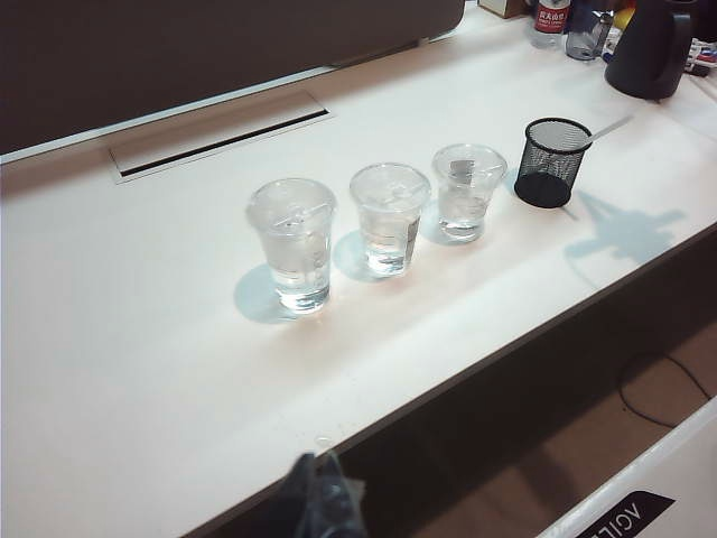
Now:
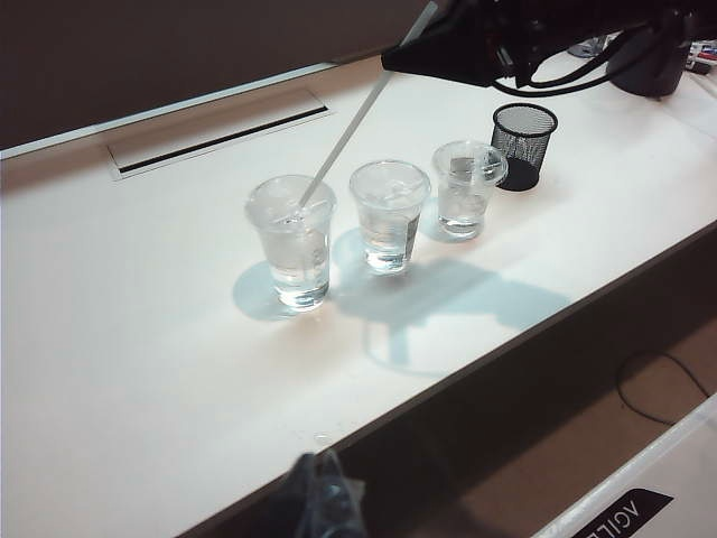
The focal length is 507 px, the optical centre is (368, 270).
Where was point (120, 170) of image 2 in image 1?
[122, 174]
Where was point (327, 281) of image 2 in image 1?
[328, 284]
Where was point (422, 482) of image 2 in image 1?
[424, 485]
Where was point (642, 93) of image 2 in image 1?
[641, 95]
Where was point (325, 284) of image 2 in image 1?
[326, 286]
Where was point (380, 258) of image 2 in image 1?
[380, 261]
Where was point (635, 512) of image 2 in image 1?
[637, 515]
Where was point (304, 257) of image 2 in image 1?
[304, 259]
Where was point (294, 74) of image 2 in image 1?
[295, 77]
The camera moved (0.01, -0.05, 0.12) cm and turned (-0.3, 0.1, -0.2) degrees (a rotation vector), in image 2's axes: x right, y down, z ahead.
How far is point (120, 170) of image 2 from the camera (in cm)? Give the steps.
Match in image 1: (122, 174)
Lens distortion: small
Without the rotation = (122, 174) rotated by (0.3, -0.1, 0.2) degrees = (121, 170)
Disparity in x = 121 - 120 = 1 px, too small to triangulate
Estimated depth ≈ 81.4 cm
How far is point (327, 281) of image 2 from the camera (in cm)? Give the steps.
Match in image 1: (328, 284)
Lens distortion: small
Without the rotation = (328, 284) rotated by (0.3, -0.1, 0.2) degrees = (327, 281)
Disparity in x = 327 - 327 = 0 px, too small to triangulate
Estimated depth ≈ 62.7 cm
